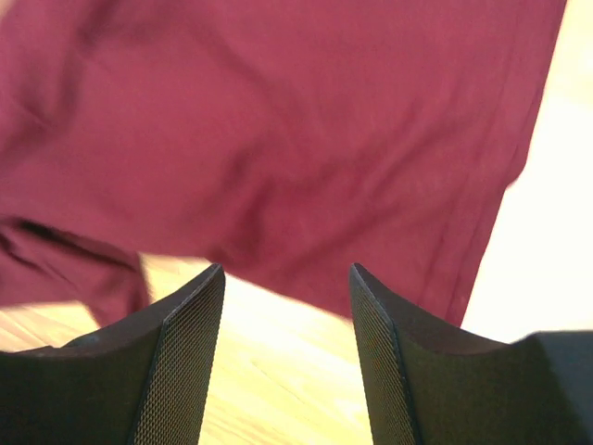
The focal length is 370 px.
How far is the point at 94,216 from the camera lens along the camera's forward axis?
1.049ft

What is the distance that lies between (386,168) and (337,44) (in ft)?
0.31

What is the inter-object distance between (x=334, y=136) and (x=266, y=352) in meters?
0.17

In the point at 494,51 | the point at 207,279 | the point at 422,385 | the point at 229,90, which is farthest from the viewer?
the point at 229,90

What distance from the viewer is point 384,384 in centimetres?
9.0

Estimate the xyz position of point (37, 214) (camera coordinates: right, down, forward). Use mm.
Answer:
(-242, -10, 336)

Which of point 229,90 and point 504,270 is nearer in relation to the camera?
point 504,270

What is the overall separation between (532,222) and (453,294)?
0.224 ft

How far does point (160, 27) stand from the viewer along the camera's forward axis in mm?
291

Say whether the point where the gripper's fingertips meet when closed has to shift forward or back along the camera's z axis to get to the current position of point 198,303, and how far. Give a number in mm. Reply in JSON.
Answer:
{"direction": "back", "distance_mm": 36}

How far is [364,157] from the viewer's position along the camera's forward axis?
0.839 feet

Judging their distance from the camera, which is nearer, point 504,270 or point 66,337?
point 504,270

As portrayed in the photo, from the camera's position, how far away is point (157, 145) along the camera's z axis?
299mm

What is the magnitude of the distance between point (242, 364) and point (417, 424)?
24.8 centimetres

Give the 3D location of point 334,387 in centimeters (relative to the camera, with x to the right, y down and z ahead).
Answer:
(2.8, 12.3, 27.5)

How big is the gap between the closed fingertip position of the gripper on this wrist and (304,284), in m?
0.13

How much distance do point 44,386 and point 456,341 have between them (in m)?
0.07

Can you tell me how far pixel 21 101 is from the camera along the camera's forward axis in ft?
1.08

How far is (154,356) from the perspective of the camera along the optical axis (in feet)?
0.26

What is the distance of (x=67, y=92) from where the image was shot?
0.32 meters

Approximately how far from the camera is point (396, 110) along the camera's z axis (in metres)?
0.25

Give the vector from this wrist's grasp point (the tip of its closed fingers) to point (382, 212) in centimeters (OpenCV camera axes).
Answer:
(6.4, -2.8, 10.7)

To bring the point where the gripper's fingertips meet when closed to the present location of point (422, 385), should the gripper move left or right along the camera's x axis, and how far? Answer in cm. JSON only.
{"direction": "right", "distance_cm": 2.6}

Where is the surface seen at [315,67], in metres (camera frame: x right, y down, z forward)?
(0.012, -0.112, 0.260)

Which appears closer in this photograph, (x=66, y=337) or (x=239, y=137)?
(x=239, y=137)

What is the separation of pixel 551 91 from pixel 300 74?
16.3 centimetres

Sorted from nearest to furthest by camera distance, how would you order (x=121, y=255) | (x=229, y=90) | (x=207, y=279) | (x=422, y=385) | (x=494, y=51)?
1. (x=422, y=385)
2. (x=207, y=279)
3. (x=494, y=51)
4. (x=229, y=90)
5. (x=121, y=255)
